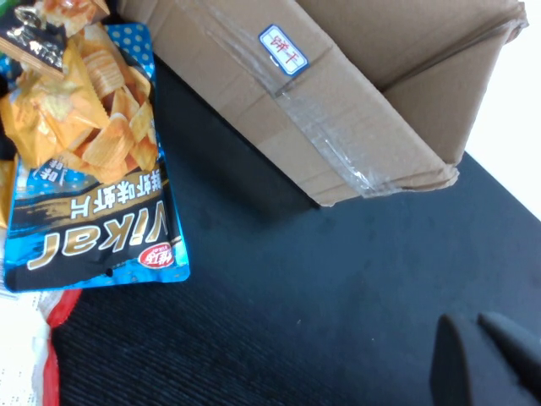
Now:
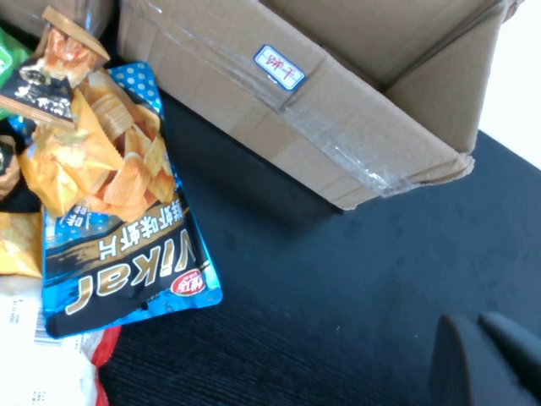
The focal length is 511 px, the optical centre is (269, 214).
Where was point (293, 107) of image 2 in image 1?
[290, 94]
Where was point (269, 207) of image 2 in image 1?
[248, 192]
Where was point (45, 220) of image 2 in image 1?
[18, 169]
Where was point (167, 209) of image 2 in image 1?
[147, 177]
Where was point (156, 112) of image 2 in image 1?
[148, 77]
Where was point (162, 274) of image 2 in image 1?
[132, 243]
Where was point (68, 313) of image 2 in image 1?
[29, 268]
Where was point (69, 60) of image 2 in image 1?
[68, 8]
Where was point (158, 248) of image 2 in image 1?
[132, 215]
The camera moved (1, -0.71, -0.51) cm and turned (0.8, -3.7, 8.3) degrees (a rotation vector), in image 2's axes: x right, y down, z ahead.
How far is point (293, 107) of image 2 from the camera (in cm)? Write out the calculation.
Same point in image 1: (290, 94)
Lens distortion: small
With the camera's turn undone = (290, 94) rotated by (-0.8, 3.7, -8.3) degrees = (306, 97)
Shift in x = 306 - 293 = 13 px
Pixels from centre = 306 - 269 = 37 px
Depth = (focal length * move right - pixels from centre * move ahead) / shift = (511 * 1 - 37 * (-0.51)) / 13 = (511 - (-18.87)) / 13 = 529.87 / 13 = 40.8 cm
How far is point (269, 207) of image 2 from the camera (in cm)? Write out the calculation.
Same point in image 1: (248, 192)
Lens distortion: small
With the camera's turn undone = (248, 192) rotated by (-0.8, 3.7, -8.3) degrees = (278, 200)
Shift in x = 278 - 269 = 9 px, too small to triangulate
Depth by eye ≈ 52.8 cm
